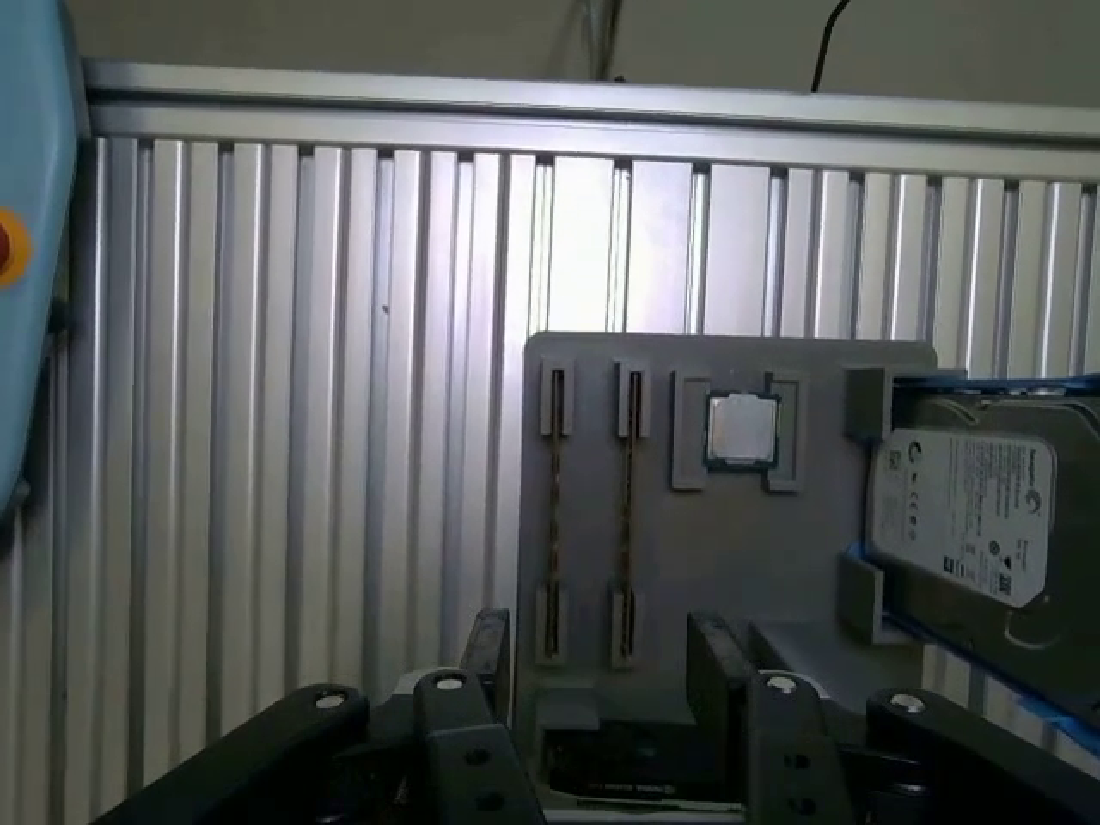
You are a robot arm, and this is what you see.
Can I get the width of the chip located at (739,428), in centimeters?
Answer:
approx. 3.3 cm
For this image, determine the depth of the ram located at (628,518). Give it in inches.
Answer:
approx. 13.1 in
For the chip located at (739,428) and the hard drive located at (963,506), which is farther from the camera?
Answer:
the chip
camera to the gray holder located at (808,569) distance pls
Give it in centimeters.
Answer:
approx. 33.9 cm
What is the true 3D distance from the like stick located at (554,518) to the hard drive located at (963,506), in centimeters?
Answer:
approx. 17.5 cm
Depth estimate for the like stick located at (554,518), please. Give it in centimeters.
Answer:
approx. 33.4 cm
